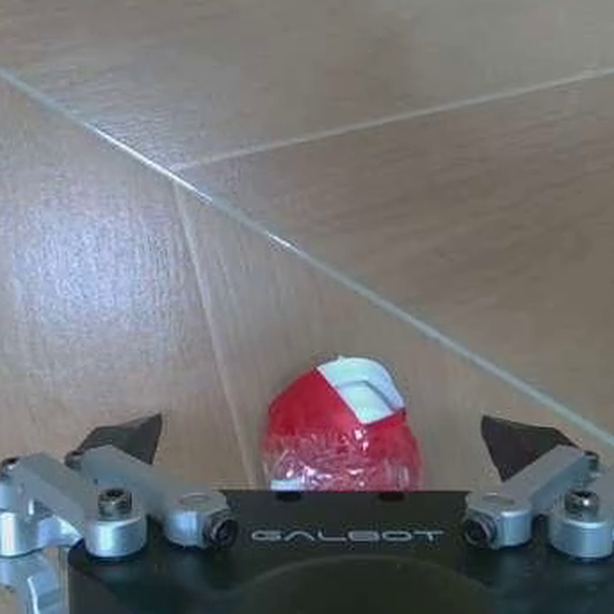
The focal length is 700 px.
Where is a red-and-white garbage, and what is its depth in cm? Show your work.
Pixel: (340, 429)
Endpoints: (267, 424), (410, 424)
Apparent size = 410 - 267 = 143 px
True size ~ 4.7 cm
Depth = focal length * true size / apparent size = 700 * 4.7 / 143 = 23.0 cm
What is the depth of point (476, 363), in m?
0.264
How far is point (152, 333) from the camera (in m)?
0.247
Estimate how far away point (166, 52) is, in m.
0.254
